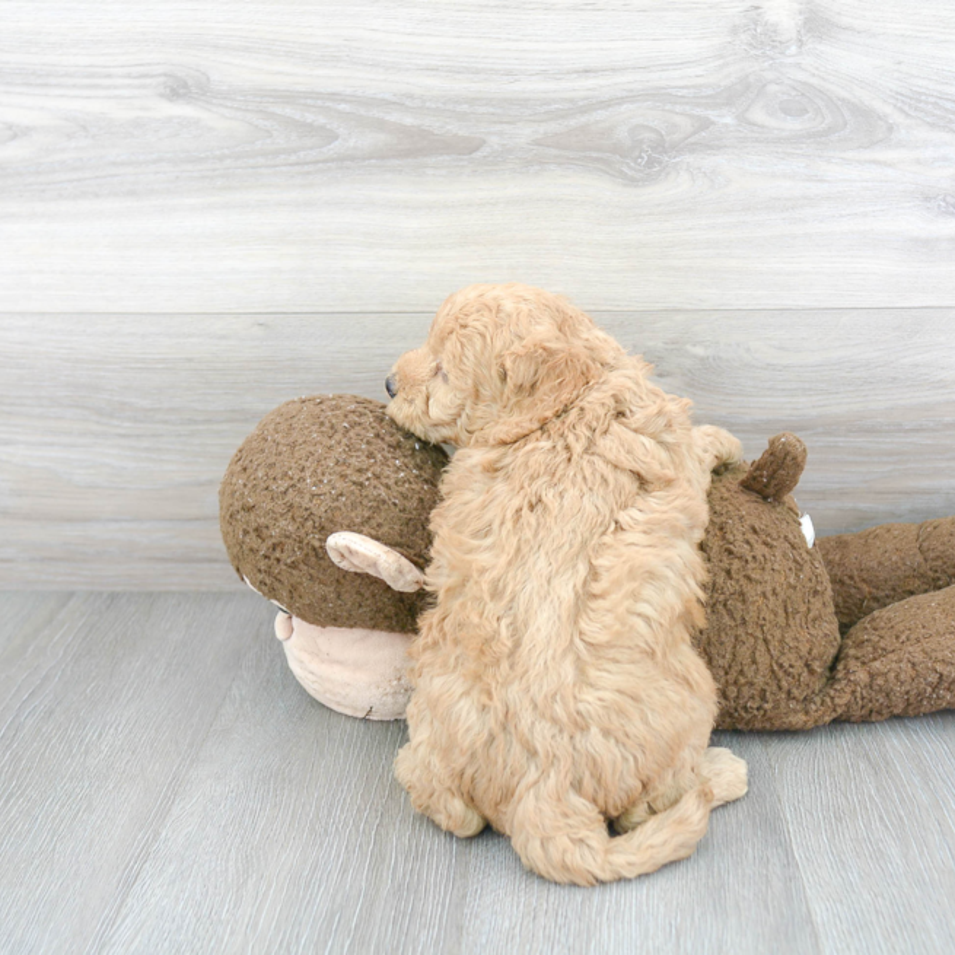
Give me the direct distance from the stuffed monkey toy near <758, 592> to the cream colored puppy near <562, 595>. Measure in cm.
14.8 centimeters
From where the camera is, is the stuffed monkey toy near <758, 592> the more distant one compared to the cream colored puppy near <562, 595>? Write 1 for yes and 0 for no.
1
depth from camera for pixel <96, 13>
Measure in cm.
81.0 centimeters
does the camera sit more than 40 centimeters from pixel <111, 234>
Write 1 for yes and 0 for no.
1
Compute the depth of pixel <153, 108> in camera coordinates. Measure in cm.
82.2 centimeters
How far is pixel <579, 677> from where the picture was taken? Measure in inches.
24.5 inches
